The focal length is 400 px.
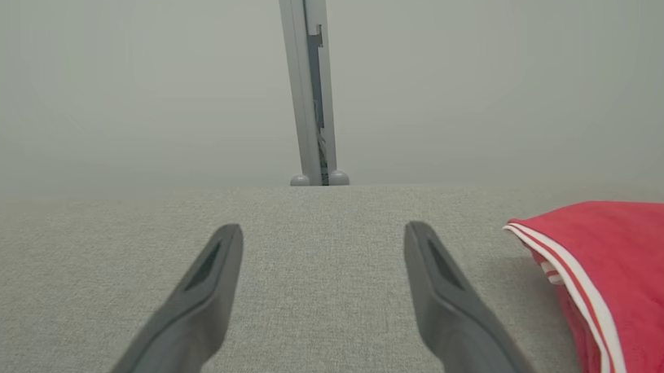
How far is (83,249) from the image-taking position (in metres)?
0.373

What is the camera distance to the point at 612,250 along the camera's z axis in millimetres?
249

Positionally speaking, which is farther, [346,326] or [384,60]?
[384,60]

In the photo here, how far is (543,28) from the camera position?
642 millimetres

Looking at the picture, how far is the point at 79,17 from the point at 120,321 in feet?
2.086

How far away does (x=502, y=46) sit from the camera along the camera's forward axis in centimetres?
65.9

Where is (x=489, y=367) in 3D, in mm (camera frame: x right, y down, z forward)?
(27, 31, 68)

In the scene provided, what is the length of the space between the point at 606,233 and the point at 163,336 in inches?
10.99

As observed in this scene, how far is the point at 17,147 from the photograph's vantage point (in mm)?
808

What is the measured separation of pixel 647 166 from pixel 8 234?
97.9 centimetres

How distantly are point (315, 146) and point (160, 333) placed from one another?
2.293 ft

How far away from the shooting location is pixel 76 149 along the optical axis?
2.623 feet

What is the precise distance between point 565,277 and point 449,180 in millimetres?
550

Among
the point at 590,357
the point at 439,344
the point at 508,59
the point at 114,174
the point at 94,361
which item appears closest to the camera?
the point at 439,344

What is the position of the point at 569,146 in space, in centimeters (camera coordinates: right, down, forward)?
(42.0, -7.2, 72.3)

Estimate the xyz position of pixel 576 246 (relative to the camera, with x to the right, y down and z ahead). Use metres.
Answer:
(0.151, 0.037, 0.250)

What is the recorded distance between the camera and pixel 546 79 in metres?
0.676

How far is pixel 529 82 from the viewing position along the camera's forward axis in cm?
68.1

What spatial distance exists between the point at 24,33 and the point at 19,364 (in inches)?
27.39

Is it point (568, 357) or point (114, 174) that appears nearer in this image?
point (568, 357)

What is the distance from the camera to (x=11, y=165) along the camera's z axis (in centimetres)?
82.9

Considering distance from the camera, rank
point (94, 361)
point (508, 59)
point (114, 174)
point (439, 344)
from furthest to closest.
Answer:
1. point (114, 174)
2. point (508, 59)
3. point (94, 361)
4. point (439, 344)
